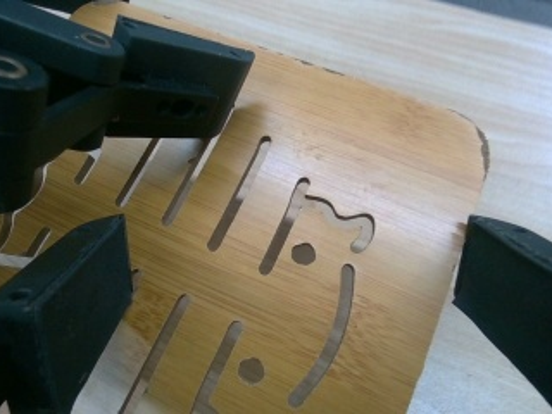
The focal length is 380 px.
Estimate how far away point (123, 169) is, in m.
0.10
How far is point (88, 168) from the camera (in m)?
0.10
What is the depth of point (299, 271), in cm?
8.7
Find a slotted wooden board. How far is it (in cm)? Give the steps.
Position in the image: (382, 150)
Edges: (43, 189), (437, 315)
Span in pixels = √((437 − 43)² + (315 − 189)²) = 414 px
Actual span ≈ 10.3 cm
Distance from the camera = focal length × actual span / span in pixels = 380 × 10.3 / 414 = 9.5 cm
